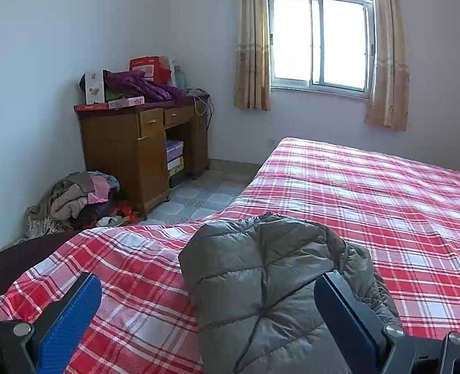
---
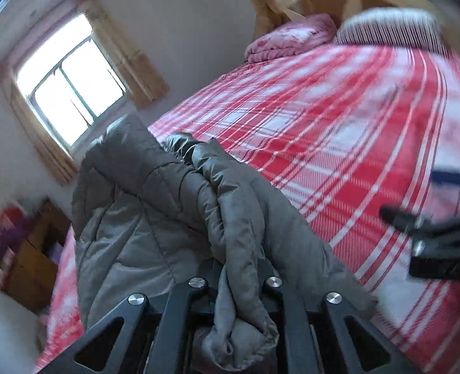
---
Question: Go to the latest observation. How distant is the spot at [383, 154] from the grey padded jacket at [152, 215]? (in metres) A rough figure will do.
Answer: About 0.3 meters, straight-line.

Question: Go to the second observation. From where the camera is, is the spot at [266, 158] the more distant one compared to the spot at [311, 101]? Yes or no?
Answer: No.

